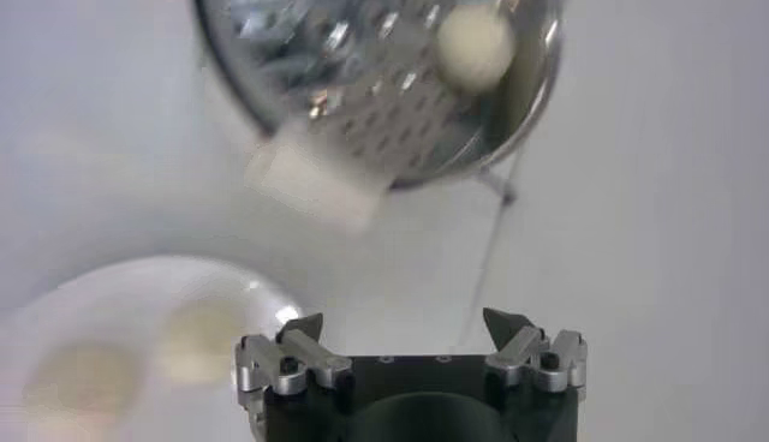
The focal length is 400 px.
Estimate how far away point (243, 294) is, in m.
0.407
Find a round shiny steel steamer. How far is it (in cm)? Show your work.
Position in the image: (385, 84)
Edges: (232, 94), (549, 94)
Apparent size = 549 − 232 = 317 px
Actual size ≈ 25.7 cm
Distance = focal length × actual size / apparent size = 400 × 25.7 / 317 = 32.4 cm
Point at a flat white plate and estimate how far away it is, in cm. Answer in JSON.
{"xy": [133, 326], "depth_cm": 36.8}
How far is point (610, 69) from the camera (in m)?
0.653
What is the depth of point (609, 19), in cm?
65.0
